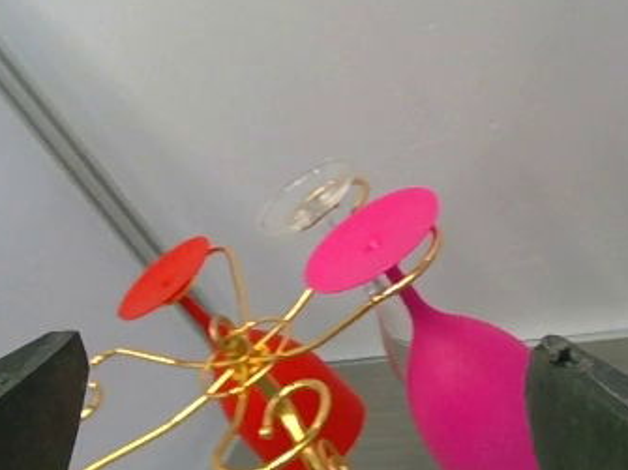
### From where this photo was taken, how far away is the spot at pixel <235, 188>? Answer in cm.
88.8 centimetres.

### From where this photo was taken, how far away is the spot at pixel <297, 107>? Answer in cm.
77.8 centimetres.

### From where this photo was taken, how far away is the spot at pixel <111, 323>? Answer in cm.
96.0 centimetres.

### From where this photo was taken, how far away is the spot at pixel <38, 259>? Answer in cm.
90.2 centimetres.

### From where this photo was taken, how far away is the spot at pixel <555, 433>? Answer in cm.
12.8 centimetres.

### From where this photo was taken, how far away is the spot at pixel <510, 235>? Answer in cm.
76.2 centimetres.

